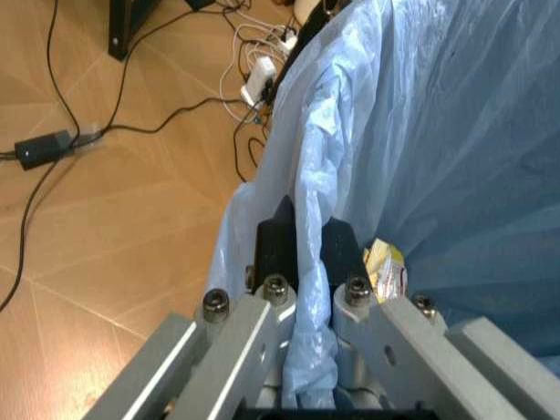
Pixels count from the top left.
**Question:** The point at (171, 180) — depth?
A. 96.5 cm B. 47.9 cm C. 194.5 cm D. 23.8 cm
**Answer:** A.

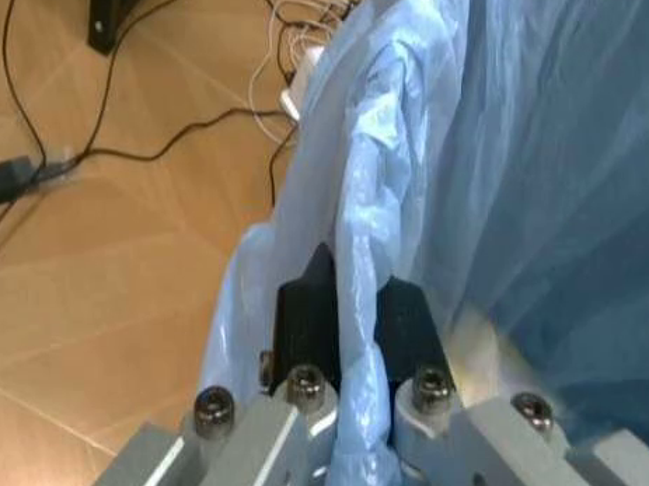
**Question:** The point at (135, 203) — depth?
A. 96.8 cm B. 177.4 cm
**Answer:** A.

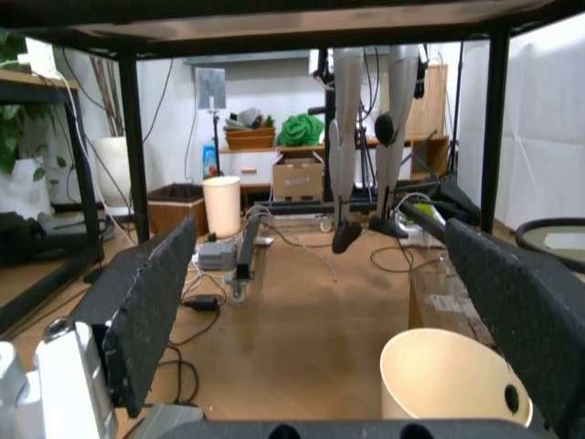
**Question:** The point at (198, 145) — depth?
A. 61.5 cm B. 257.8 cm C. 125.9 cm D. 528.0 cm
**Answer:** B.

